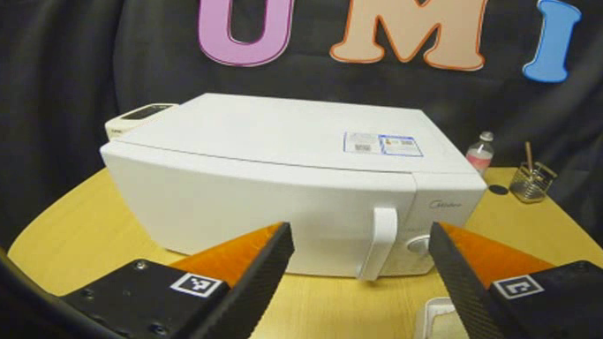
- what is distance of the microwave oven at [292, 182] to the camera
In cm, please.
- Roughly 24.4 cm.
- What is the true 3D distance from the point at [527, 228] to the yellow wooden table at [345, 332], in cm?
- Best guess: 42.2 cm.
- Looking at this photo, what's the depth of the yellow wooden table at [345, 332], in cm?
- Roughly 29.1 cm from the viewpoint.
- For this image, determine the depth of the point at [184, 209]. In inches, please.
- About 11.6 in from the camera.
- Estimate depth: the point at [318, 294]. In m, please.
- 0.350 m, roughly.
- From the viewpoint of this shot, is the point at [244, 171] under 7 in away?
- no
